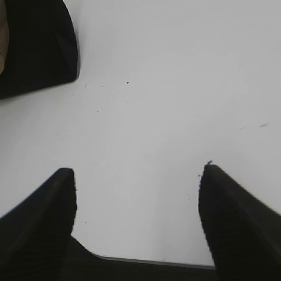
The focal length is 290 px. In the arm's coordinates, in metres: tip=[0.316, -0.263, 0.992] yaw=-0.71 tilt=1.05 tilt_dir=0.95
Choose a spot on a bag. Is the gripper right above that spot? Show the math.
Bag: pixel (34, 52)
Going straight down, the gripper lands at: (166, 275)
Error right in the image ≈ -0.180 m
Error up in the image ≈ 0.311 m
Image right, in the arm's axes = (cos(yaw), sin(yaw)) = (cos(-0.71), sin(-0.71)) = (0.758, -0.652)
Image up, in the arm's axes = (-sin(yaw), cos(yaw)) = (0.652, 0.758)
Move = error right · image right + error up · image up = -0.180 · (0.758, -0.652) + 0.311 · (0.652, 0.758) = (0.066, 0.353) m
Target = tip + move = (0.316, -0.263) + (0.066, 0.353) = (0.382, 0.090) m
Distance to move = √(0.066² + 0.353²) = 0.359 m
Lined up (within 0.02 m)? 0.359 ≥ 0.02, so no
